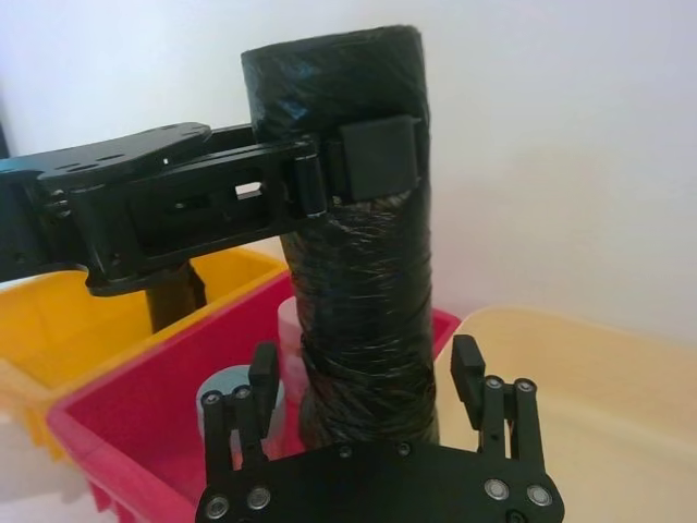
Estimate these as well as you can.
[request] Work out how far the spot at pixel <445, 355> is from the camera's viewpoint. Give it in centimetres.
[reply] 30.9 centimetres
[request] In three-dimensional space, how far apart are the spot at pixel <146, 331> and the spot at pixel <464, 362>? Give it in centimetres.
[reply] 37.3 centimetres
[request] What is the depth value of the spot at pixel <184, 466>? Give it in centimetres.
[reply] 29.4 centimetres
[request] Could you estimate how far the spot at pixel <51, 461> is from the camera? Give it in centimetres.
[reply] 29.3 centimetres
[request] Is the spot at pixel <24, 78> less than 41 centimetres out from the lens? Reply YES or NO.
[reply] NO
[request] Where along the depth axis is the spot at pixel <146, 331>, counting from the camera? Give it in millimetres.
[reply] 435 millimetres
